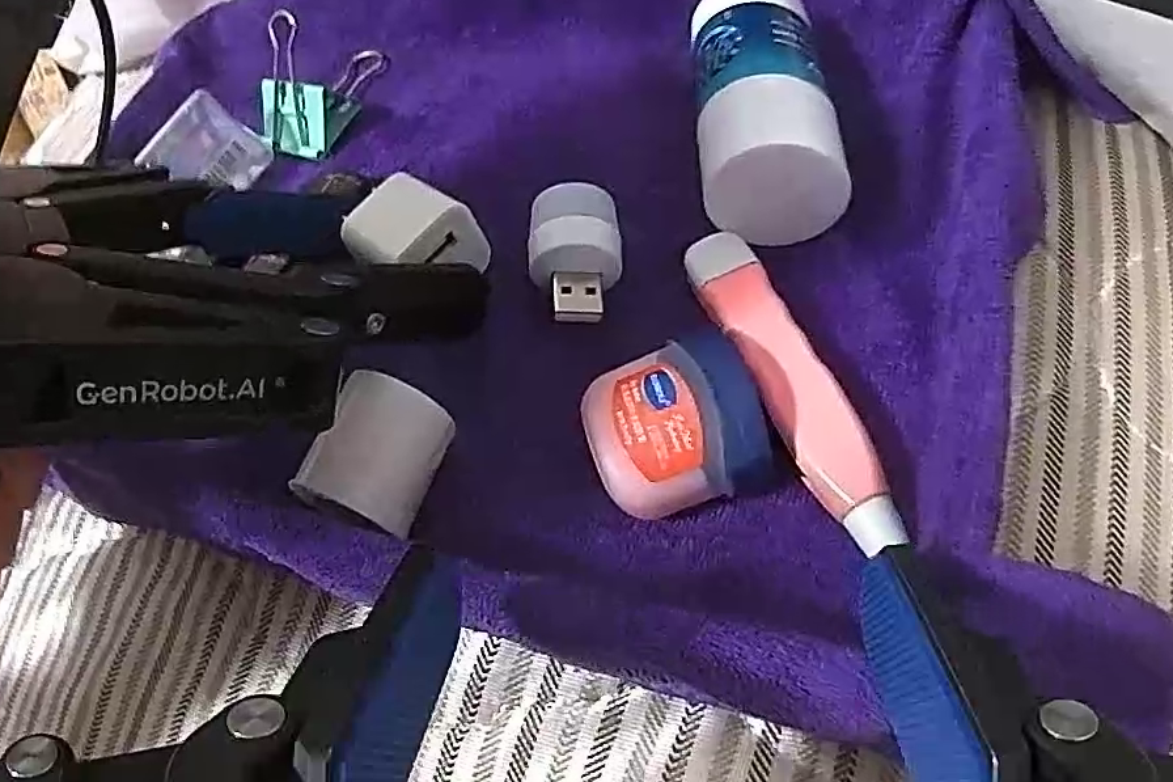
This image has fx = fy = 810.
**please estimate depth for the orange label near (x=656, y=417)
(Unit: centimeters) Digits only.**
16.2

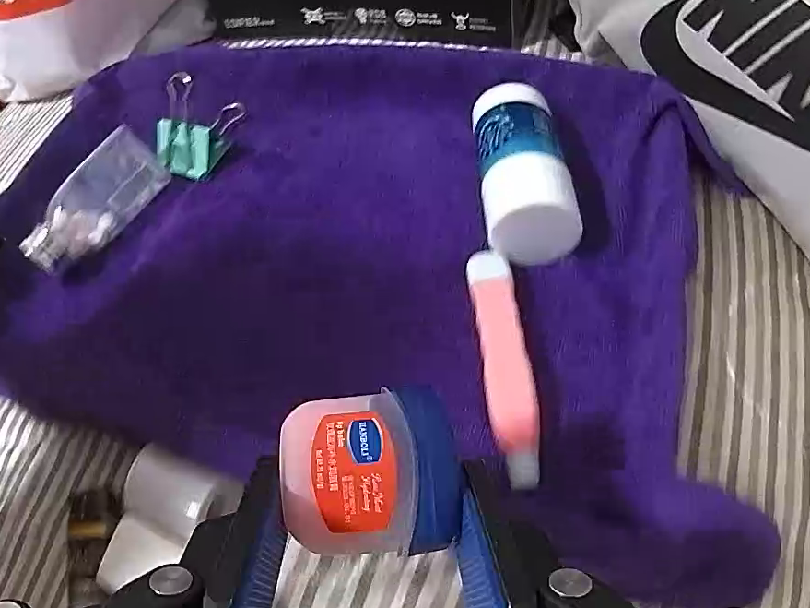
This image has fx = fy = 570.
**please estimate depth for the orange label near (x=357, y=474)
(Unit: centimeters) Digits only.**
11.0

